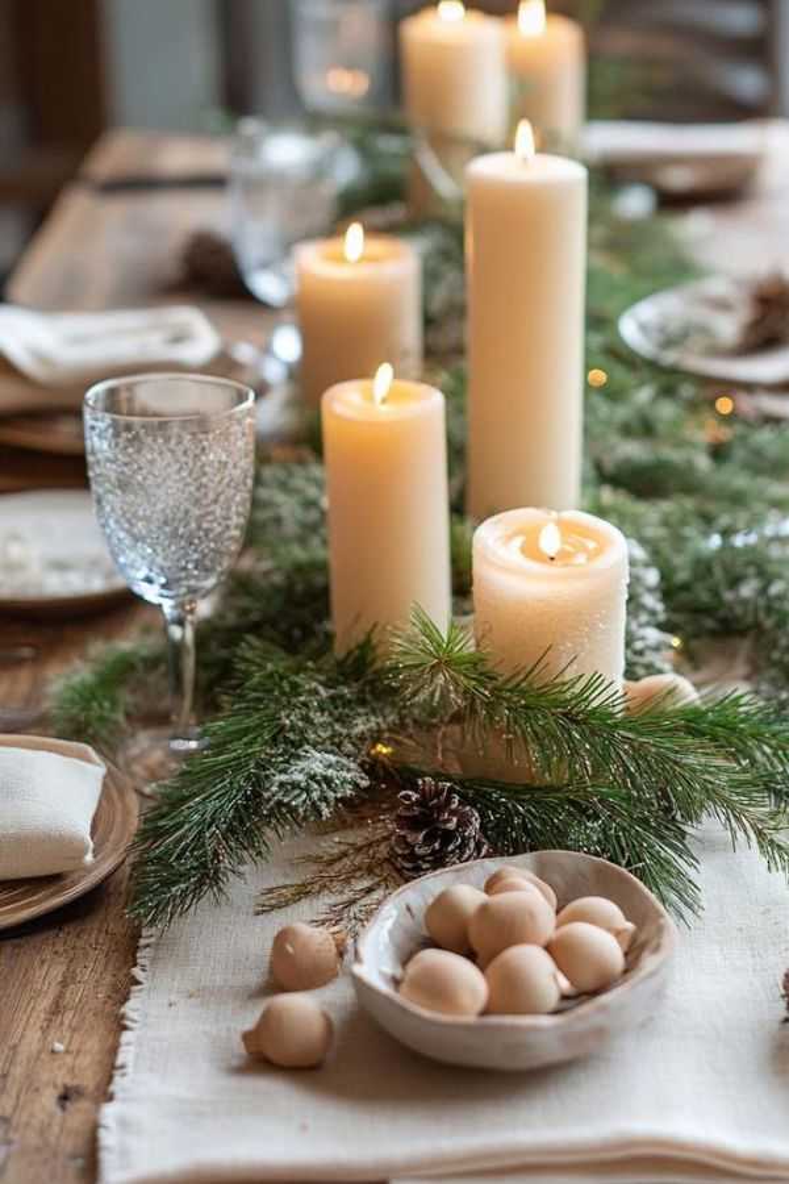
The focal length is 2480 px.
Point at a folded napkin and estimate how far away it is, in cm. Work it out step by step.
Pixel: (671, 141)
Edge pixels: (583, 142), (767, 137)
Apparent size = sqrt((767 - 583)^2 + (142 - 137)^2) = 184 px
True size ≈ 17.1 cm
Distance from the camera = focal length * true size / apparent size = 2480 * 17.1 / 184 = 230.5 cm
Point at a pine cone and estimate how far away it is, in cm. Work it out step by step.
Pixel: (434, 829)
Edge pixels: (410, 879), (454, 787)
Apparent size = sqrt((454 - 410)^2 + (879 - 787)^2) = 102 px
True size ≈ 4.5 cm
Distance from the camera = focal length * true size / apparent size = 2480 * 4.5 / 102 = 109.4 cm
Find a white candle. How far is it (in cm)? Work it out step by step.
Pixel: (526, 329)
Edge pixels: (522, 503), (526, 124)
Apparent size = sqrt((526 - 522)^2 + (503 - 124)^2) = 379 px
True size ≈ 20.4 cm
Distance from the camera = focal length * true size / apparent size = 2480 * 20.4 / 379 = 133.5 cm
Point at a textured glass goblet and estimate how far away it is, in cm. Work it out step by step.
Pixel: (171, 497)
Edge pixels: (166, 374), (187, 750)
Apparent size = sqrt((187 - 166)^2 + (750 - 374)^2) = 377 px
True size ≈ 18.0 cm
Distance from the camera = focal length * true size / apparent size = 2480 * 18.0 / 377 = 118.4 cm
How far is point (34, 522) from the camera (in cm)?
146.9
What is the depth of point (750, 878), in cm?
110.8
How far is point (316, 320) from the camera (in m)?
1.57
